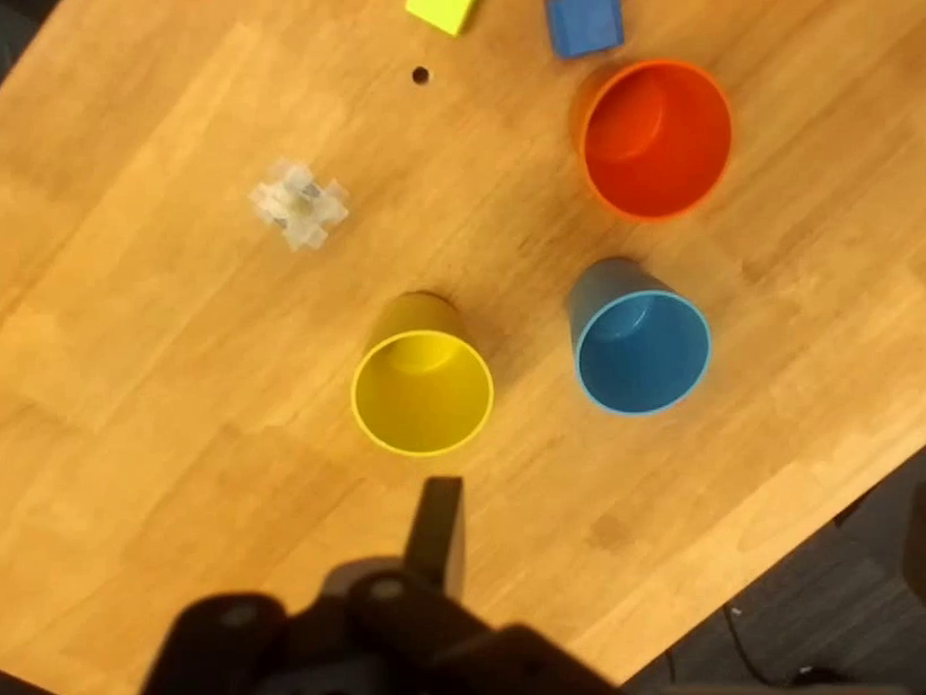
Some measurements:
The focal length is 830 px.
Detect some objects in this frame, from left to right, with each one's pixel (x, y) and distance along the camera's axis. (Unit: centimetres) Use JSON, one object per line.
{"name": "yellow cup", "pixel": [420, 387], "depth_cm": 52.2}
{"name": "blue cup", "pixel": [640, 346], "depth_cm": 53.0}
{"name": "red cup", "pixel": [653, 139], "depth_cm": 48.2}

